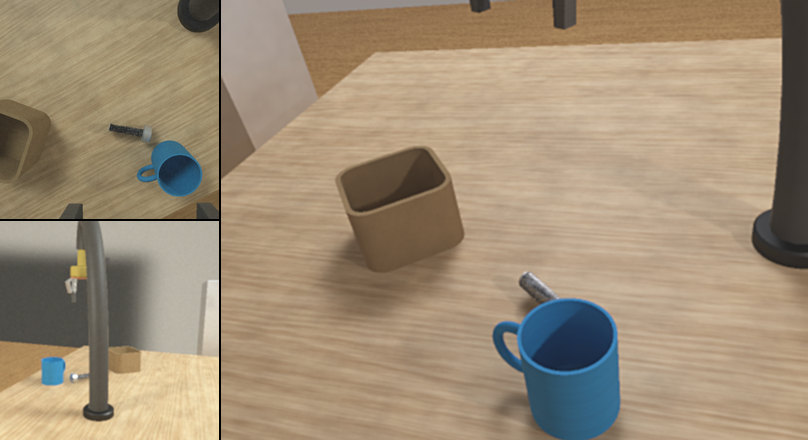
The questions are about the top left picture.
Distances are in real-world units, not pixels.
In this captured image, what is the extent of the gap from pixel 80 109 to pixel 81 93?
3.5cm

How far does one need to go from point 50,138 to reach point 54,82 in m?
0.12

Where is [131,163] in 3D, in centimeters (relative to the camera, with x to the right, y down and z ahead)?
(5.0, 12.2, 44.9)

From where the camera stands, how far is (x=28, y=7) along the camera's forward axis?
43.1 centimetres

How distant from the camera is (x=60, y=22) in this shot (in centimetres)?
42.8

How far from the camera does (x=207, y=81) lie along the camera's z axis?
0.41 meters

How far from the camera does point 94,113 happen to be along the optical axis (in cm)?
44.4

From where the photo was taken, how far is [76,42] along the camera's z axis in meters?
0.43

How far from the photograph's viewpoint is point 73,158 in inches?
18.08

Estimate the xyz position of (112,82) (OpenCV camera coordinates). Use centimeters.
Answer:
(0.8, -5.8, 43.2)

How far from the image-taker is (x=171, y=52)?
0.41 meters

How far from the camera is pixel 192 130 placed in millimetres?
429

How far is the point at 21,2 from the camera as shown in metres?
0.43

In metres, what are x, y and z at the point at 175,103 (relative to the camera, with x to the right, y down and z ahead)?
(0.142, -0.012, 0.426)

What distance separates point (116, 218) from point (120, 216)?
1.0cm
